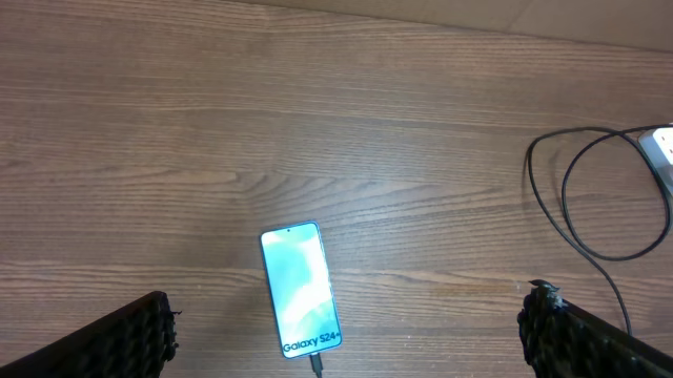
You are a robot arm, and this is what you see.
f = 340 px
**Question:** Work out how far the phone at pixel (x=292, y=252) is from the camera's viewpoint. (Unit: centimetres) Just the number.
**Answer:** 43.3

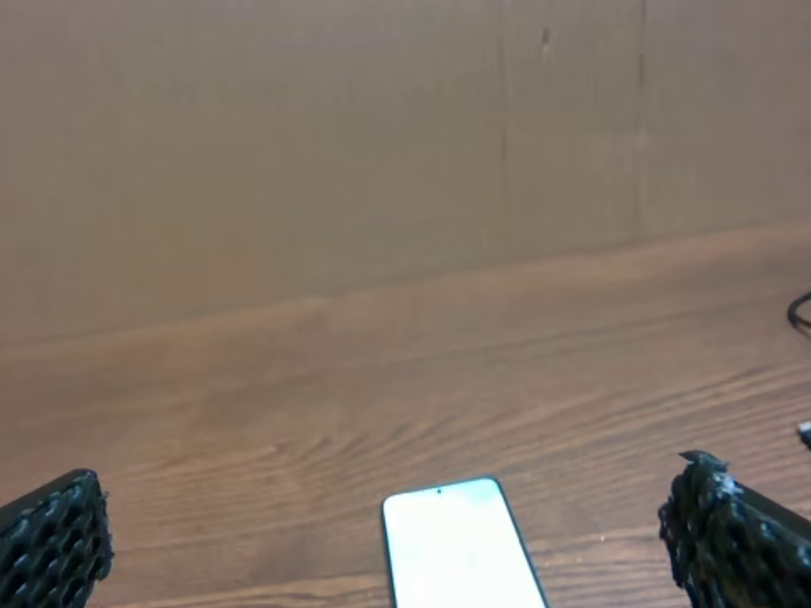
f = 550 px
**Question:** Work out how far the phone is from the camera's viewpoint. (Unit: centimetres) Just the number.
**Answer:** 30.6

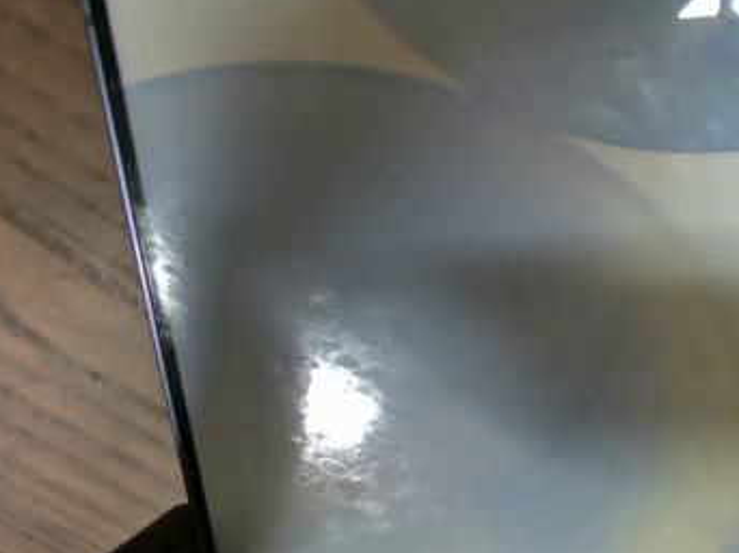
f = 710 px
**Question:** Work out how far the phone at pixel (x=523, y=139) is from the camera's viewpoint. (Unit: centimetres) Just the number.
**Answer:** 6.3

